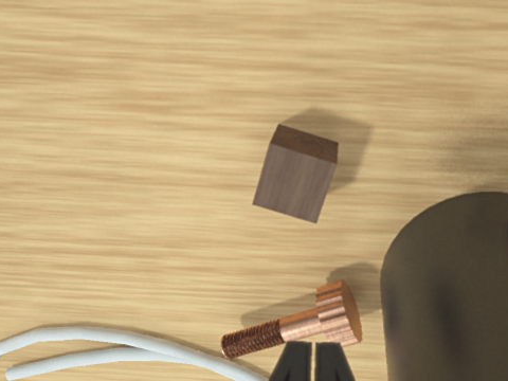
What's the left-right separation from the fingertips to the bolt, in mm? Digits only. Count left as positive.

-3

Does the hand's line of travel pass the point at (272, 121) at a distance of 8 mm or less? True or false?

False.

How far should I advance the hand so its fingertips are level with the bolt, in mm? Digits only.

44

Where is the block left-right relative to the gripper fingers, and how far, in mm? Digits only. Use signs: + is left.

7

